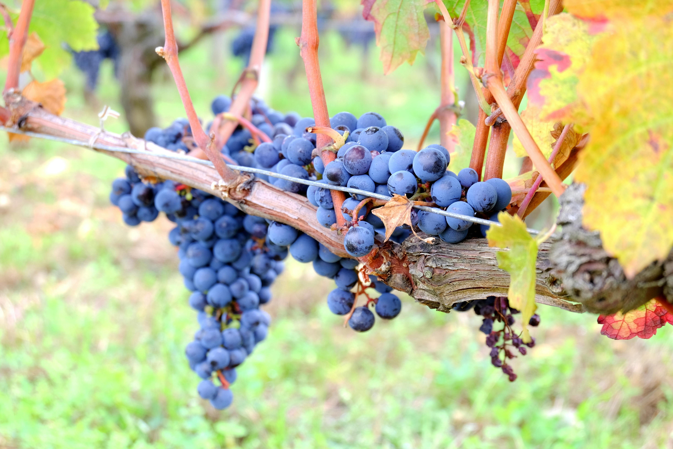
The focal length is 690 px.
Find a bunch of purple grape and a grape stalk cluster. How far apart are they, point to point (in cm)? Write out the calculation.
Bunch of purple grape: at (212, 272), depth ≈ 42.1 cm
Grape stalk cluster: at (501, 336), depth ≈ 36.3 cm
Offset across the image ≈ 16.5 cm
Depth offset = 42.1 - 36.3 = 5.8 cm
Straight-line distance = sqrt(offset across the image^2 + depth offset^2) = sqrt(16.5^2 + 5.8^2) = 17.5 cm
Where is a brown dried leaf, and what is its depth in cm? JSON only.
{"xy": [394, 213], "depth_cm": 28.6}
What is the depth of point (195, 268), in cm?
42.9
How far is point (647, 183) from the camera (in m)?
0.218
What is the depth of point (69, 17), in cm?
46.8
